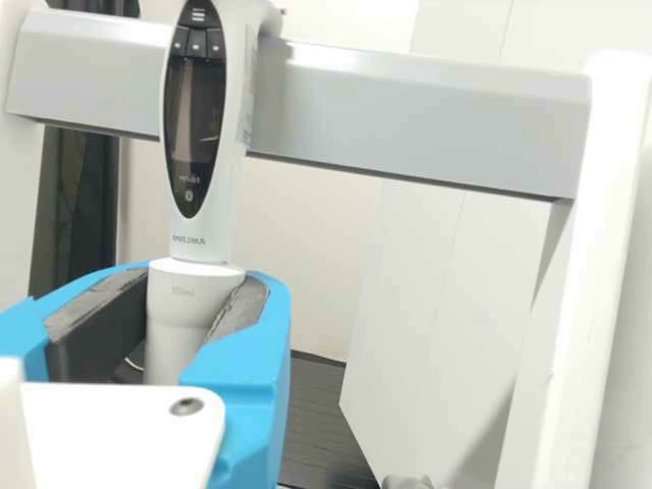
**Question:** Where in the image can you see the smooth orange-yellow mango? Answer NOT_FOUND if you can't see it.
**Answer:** NOT_FOUND

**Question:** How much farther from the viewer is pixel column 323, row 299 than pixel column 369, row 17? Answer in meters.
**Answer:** Approx. 0.132 m.

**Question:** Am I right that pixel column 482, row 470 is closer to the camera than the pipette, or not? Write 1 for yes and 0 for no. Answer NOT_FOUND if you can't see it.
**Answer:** 0

